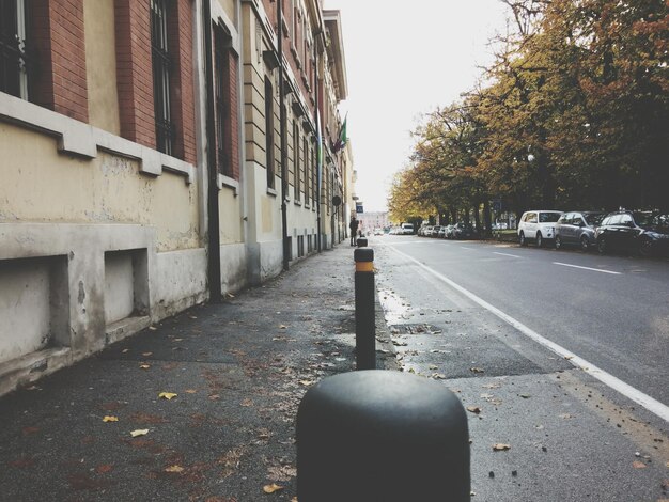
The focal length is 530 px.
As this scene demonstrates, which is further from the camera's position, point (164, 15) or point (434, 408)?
point (164, 15)

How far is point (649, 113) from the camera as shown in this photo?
18.7 m

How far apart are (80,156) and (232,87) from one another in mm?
6138

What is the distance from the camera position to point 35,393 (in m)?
3.87

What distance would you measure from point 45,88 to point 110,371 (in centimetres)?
251

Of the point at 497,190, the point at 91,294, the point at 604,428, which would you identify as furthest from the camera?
the point at 497,190

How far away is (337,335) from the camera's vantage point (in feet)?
20.3

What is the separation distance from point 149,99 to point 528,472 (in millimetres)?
5855

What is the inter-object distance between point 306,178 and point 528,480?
65.3ft

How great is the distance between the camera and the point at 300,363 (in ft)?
16.1

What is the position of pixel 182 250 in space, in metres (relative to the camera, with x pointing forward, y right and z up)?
(7.39, -2.11, 0.01)

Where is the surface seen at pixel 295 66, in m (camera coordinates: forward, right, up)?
(19.22, -1.41, 6.64)

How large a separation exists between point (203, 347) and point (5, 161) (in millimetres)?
2496

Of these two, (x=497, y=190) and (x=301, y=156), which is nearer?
(x=301, y=156)

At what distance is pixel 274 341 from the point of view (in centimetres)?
586

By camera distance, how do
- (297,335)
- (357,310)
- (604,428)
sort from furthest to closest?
(297,335)
(357,310)
(604,428)

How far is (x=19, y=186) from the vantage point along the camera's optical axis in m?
4.09

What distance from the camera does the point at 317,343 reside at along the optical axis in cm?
577

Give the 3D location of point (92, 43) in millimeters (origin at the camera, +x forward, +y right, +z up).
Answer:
(5543, -2515, 2160)

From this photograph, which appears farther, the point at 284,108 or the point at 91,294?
the point at 284,108

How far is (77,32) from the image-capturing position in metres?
5.11

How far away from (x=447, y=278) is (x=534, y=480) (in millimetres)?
10312

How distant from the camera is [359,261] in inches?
157
